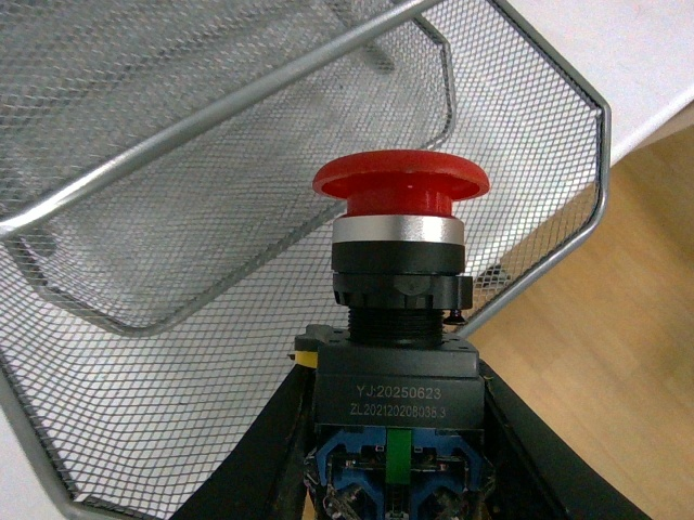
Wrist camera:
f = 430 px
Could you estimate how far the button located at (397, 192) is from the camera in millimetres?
85 mm.
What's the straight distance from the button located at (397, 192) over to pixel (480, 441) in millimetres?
51 mm.
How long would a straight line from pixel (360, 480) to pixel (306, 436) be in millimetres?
13 mm.
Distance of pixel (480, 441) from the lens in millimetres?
82 mm.
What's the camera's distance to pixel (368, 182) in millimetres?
85 mm.
